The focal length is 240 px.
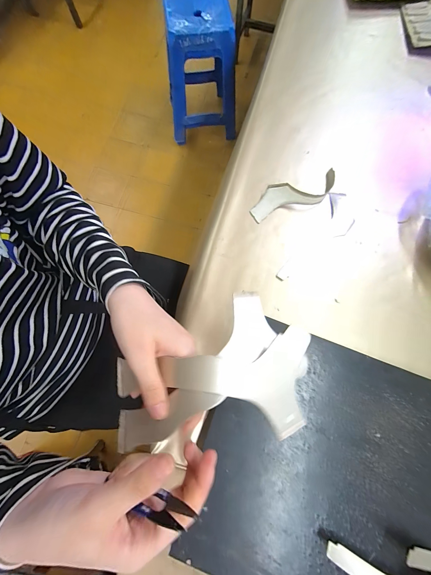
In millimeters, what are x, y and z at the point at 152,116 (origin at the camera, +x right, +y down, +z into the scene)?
(-334, -898, 1271)

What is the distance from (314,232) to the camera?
1.317 feet

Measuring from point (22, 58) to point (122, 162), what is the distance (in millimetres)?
925

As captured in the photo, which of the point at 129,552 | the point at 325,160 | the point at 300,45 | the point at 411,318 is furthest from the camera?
the point at 300,45

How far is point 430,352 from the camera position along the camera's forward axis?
1.111 feet

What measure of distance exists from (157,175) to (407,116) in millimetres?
1035

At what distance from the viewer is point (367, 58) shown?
491 mm

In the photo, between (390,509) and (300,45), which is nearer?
(390,509)

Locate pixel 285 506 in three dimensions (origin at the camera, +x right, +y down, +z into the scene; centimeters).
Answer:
(8.4, 26.3, 29.0)

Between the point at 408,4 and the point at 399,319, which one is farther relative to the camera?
the point at 408,4

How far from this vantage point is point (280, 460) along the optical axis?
0.302 meters

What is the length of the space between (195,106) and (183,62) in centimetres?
51.5

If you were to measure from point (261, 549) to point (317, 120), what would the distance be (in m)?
0.656

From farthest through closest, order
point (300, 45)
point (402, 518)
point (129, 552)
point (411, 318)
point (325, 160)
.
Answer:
point (300, 45)
point (325, 160)
point (411, 318)
point (402, 518)
point (129, 552)

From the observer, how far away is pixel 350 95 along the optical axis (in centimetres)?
47.4

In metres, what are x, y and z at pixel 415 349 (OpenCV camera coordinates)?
(0.282, 0.088, 0.341)

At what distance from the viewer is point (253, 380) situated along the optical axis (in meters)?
0.215

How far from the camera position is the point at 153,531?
0.166 metres

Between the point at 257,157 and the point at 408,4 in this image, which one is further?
the point at 408,4

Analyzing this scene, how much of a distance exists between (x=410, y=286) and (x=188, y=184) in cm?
107.9

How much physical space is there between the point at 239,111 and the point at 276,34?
3.352 ft

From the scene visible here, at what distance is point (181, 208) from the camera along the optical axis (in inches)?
46.79

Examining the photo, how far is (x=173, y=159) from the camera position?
4.047 feet
